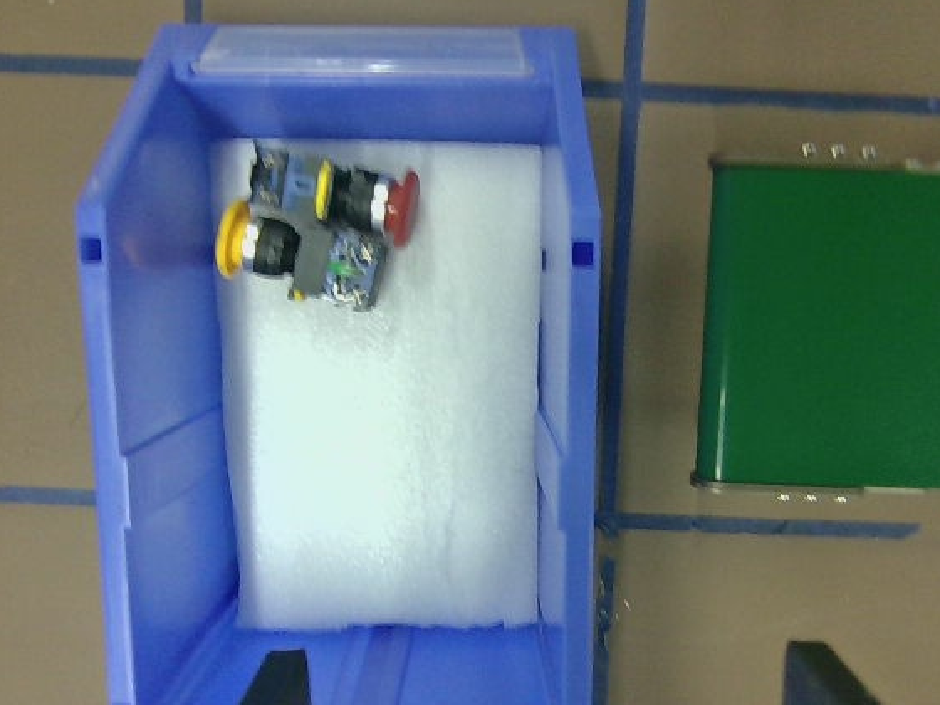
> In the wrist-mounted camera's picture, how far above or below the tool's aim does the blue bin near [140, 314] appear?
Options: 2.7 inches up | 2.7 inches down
2.7 inches up
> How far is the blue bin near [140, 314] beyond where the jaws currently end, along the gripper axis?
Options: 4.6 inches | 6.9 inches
6.9 inches
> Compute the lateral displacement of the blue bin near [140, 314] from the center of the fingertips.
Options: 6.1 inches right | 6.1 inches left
6.1 inches left
